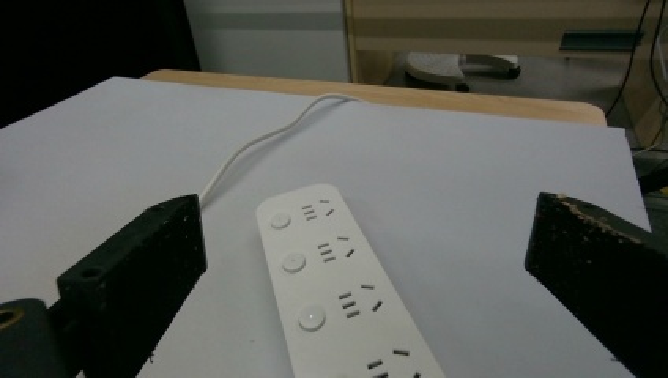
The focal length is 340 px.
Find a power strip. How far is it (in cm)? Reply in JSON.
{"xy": [353, 337], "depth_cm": 17.7}
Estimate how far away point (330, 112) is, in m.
0.442
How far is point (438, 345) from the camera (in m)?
0.199
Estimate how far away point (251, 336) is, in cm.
21.6
